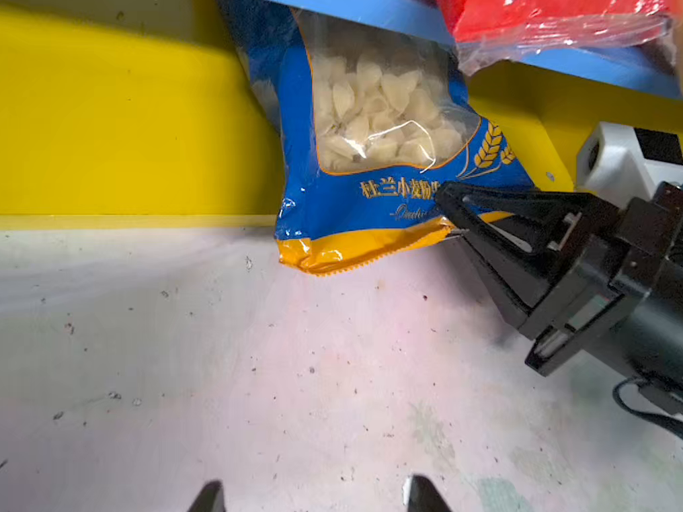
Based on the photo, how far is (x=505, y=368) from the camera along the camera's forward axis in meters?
0.30

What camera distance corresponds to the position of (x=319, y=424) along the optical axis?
0.23 m

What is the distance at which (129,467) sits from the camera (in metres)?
0.18

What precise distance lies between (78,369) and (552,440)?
0.899ft

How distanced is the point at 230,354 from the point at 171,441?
0.04 metres

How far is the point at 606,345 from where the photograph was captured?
209 millimetres

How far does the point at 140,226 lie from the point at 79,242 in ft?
0.09

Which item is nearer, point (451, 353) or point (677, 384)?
point (677, 384)

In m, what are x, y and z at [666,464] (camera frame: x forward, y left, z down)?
(0.339, -0.227, 0.136)

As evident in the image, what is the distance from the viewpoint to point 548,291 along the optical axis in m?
0.20

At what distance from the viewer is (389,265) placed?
0.29 metres

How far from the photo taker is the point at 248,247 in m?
0.25

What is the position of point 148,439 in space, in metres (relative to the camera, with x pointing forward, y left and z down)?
(0.190, 0.083, 0.072)

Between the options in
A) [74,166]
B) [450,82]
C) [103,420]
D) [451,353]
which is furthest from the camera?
[451,353]

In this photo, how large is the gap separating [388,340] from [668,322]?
132 mm

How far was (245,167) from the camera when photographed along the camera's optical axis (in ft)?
0.85

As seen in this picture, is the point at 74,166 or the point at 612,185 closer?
the point at 74,166
